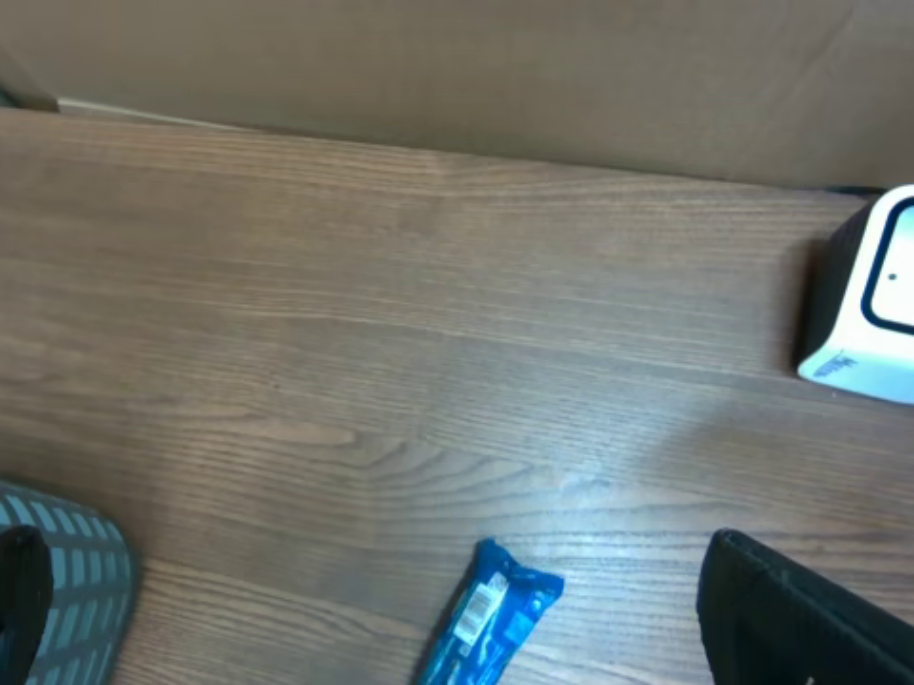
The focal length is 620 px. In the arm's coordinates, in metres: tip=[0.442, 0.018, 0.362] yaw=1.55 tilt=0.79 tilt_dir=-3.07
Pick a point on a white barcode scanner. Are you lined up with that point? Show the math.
White barcode scanner: pixel (888, 345)
Spot straight below the gripper: (414, 557)
Error right in the image ~ 0.304 m
Error up in the image ~ 0.128 m
Image right, in the arm's axes = (cos(yaw), sin(yaw)) = (cos(1.55), sin(1.55)) = (0.021, 1.000)
Image up, in the arm's axes = (-sin(yaw), cos(yaw)) = (-1.000, 0.021)
Move = error right * image right + error up * image up = 0.304 * (0.021, 1.000) + 0.128 * (-1.000, 0.021) = (-0.122, 0.307) m
Goal = tip + move = (0.442, 0.018) + (-0.122, 0.307) = (0.320, 0.325) m
Distance to move = sqrt((-0.122)**2 + 0.307**2) = 0.330 m
Lined up (within 0.02 m)? 0.330 >= 0.02, so no
